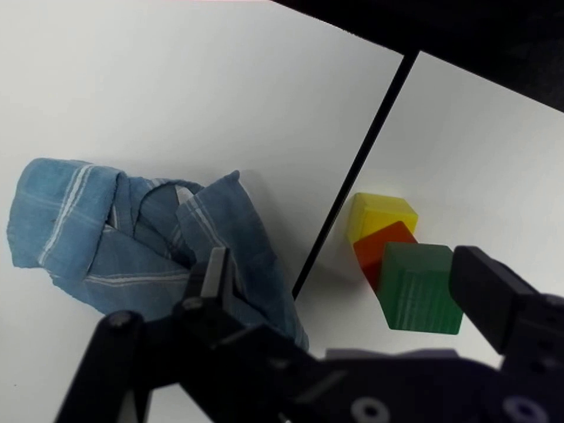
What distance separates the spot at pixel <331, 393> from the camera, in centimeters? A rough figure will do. The camera sees the spot at pixel <331, 393> at a depth of 8 centimeters.
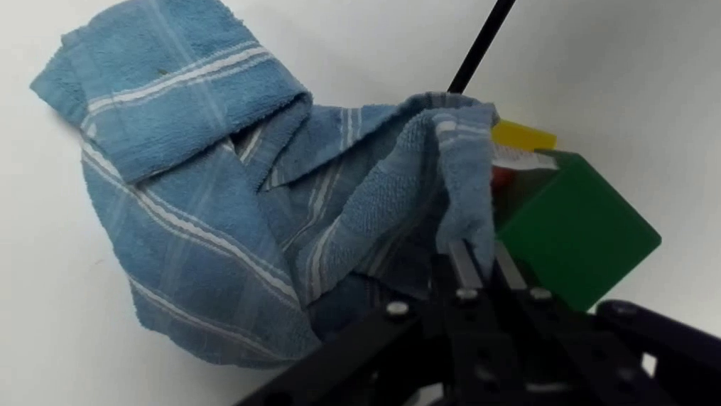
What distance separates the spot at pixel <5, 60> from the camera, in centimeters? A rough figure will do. The camera sees the spot at pixel <5, 60> at a depth of 36 centimeters.
